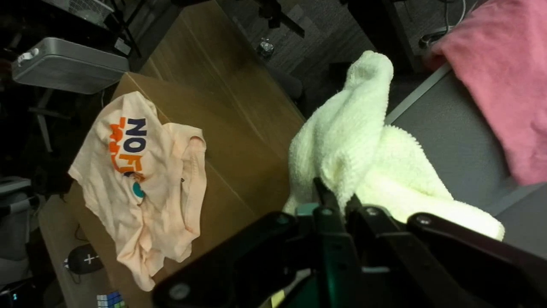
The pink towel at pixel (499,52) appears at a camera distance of 231 mm.
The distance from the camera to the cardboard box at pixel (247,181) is 540 mm.
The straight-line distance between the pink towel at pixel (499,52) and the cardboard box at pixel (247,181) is 394 mm.
